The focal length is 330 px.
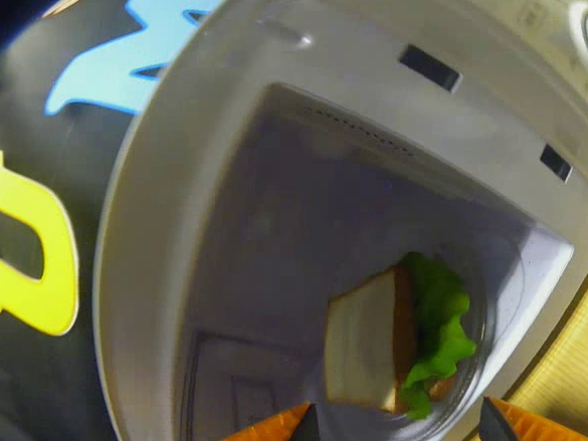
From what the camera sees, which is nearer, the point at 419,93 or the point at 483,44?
the point at 483,44

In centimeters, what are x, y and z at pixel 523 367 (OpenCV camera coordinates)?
(14.2, 10.5, 14.5)

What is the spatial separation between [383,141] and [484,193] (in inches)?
2.13

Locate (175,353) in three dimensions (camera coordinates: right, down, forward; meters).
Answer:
(-0.045, 0.049, 0.100)

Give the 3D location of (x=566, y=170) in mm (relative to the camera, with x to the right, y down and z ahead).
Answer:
(121, -34, 108)

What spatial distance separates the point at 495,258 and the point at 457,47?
15.2 centimetres

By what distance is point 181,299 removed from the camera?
0.096 meters

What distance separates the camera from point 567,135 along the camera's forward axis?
0.091m

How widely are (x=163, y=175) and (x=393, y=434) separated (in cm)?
25.3

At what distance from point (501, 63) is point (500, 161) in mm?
47

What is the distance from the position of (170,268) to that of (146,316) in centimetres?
2.1

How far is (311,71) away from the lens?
0.280 feet

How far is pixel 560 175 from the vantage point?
4.28 inches

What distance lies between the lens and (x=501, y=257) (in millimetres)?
167

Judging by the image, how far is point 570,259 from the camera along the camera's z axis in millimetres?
125

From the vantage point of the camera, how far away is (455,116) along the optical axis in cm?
9.7

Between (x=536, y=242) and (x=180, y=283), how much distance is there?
181mm

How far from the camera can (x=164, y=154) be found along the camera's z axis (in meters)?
0.083

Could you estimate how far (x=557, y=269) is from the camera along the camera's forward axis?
131 mm
